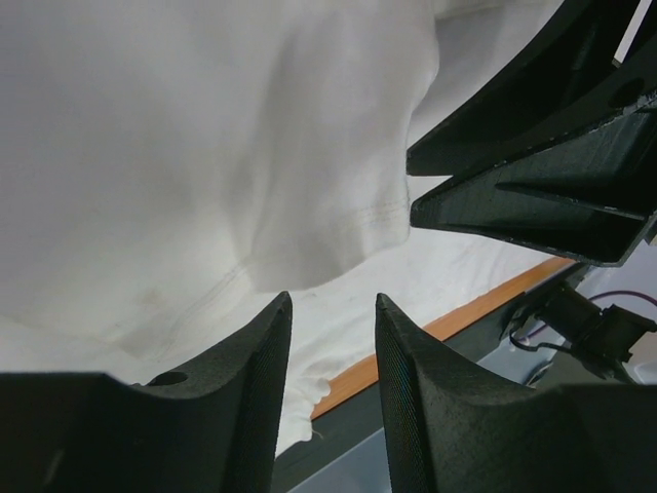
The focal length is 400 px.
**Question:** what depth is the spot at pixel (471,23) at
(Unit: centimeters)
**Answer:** Roughly 19.2 cm.

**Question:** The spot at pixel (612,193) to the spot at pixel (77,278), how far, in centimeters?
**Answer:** Close to 20.0 cm.

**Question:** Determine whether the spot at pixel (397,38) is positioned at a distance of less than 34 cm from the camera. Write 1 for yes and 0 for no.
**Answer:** 1

